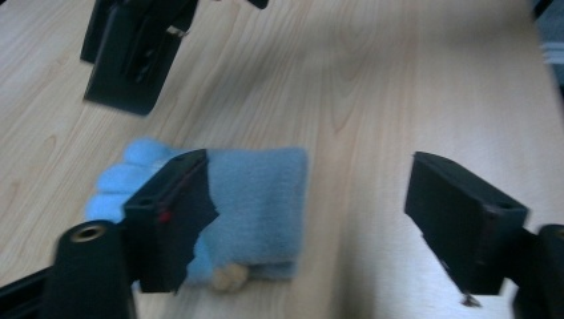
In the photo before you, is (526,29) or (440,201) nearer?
(440,201)

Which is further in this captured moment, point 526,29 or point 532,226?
point 526,29

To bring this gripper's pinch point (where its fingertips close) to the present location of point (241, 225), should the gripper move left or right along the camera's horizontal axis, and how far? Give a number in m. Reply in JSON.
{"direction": "left", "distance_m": 0.028}

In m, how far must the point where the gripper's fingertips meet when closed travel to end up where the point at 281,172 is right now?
0.027

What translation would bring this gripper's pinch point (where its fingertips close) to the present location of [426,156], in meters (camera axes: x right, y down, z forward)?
(0.038, -0.009, -0.018)

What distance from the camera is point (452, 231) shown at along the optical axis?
7.8 centimetres

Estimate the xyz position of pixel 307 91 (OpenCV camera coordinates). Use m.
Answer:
(0.019, -0.049, 0.207)

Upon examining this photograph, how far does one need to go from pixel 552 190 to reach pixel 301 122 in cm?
13.8

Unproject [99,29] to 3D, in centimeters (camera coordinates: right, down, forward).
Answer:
(-8.8, -6.3, 13.8)

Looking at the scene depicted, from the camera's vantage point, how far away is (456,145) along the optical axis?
0.539 feet

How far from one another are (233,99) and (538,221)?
0.192 metres

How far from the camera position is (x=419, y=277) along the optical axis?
13.3 cm

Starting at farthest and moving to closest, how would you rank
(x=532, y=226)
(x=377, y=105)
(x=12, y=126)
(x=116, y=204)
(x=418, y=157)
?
(x=12, y=126)
(x=377, y=105)
(x=116, y=204)
(x=532, y=226)
(x=418, y=157)

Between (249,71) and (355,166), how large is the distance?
0.387 feet

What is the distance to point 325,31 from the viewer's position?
9.41 inches

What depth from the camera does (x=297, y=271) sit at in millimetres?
144

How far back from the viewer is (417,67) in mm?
201

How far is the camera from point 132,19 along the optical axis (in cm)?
10.3

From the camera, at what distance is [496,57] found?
19.2 centimetres

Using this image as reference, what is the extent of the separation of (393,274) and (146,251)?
4.45 inches

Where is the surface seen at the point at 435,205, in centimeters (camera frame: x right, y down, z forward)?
(4.6, 1.4, 8.5)

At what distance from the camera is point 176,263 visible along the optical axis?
0.242ft

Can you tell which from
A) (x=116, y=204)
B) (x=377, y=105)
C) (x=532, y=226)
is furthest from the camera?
(x=377, y=105)

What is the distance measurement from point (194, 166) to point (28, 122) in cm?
24.9

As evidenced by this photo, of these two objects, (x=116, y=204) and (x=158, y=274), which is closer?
(x=158, y=274)

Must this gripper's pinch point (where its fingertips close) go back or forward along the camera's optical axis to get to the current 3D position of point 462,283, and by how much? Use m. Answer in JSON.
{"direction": "back", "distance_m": 0.039}

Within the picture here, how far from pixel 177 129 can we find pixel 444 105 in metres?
0.181
